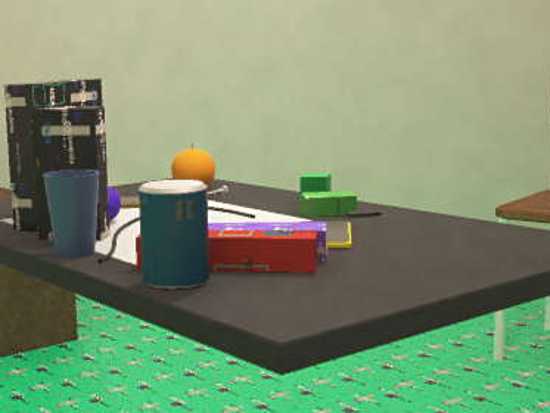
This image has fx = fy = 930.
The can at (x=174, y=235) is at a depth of ninety-seven centimetres.
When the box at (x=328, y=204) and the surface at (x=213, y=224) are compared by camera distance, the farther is the box at (x=328, y=204).
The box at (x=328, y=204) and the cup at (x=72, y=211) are forty-two centimetres apart.
